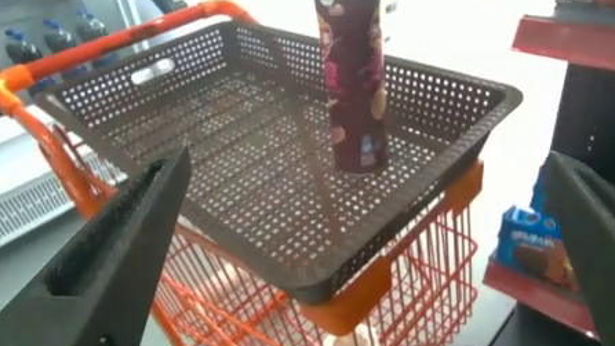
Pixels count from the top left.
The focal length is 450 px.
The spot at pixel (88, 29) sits 149.1 cm from the camera.
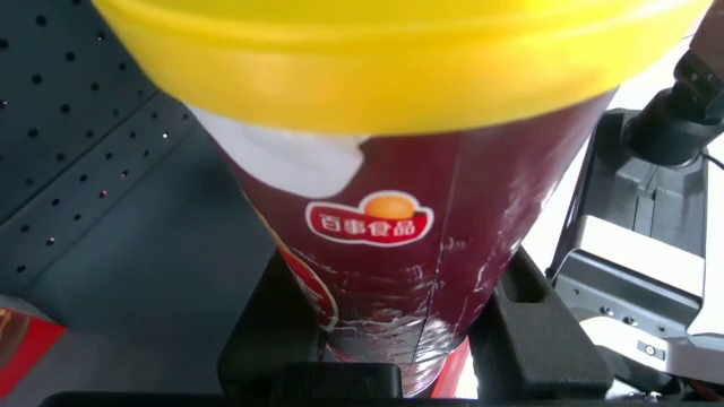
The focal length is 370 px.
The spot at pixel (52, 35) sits 21.2 cm from the camera.
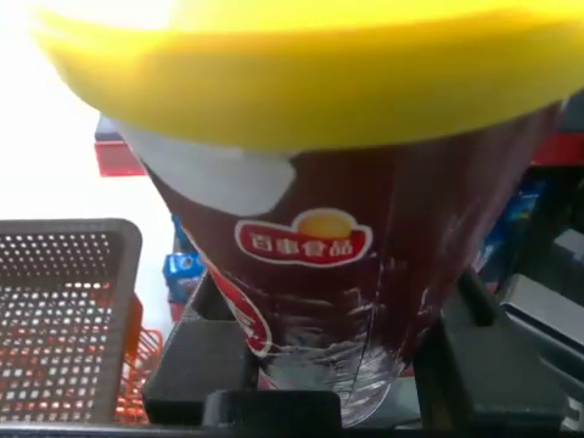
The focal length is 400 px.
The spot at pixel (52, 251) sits 43.7 cm from the camera.
